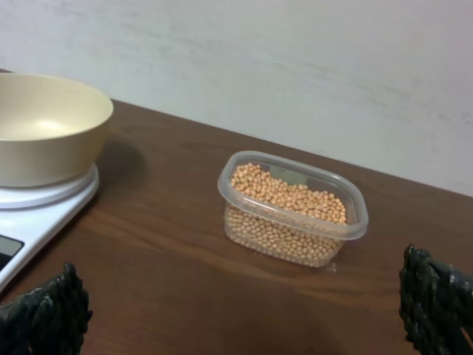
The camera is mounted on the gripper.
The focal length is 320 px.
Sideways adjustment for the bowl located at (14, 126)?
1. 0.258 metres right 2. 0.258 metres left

2

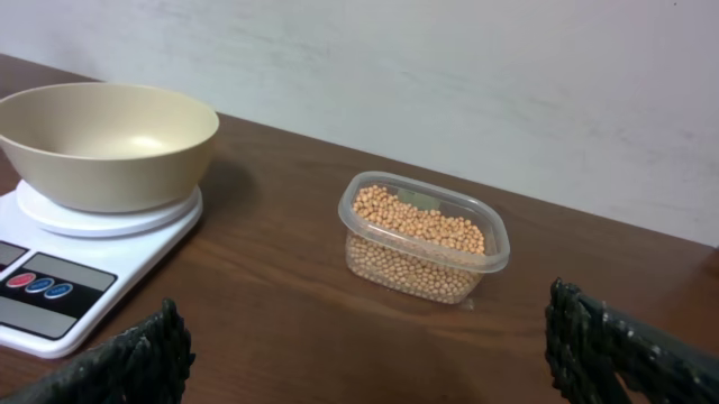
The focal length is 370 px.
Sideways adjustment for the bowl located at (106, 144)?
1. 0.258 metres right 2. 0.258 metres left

2

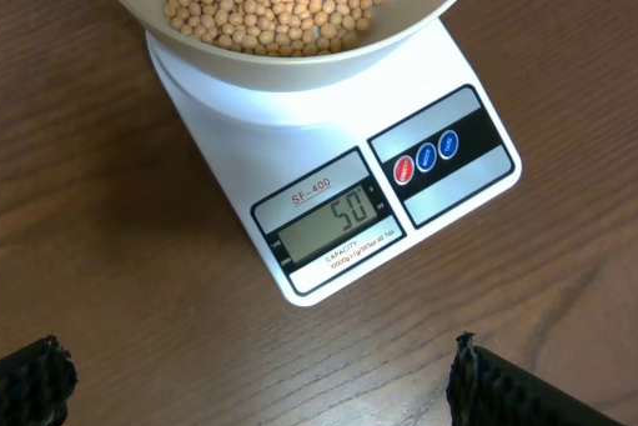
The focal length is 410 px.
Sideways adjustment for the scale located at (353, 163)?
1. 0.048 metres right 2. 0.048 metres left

1

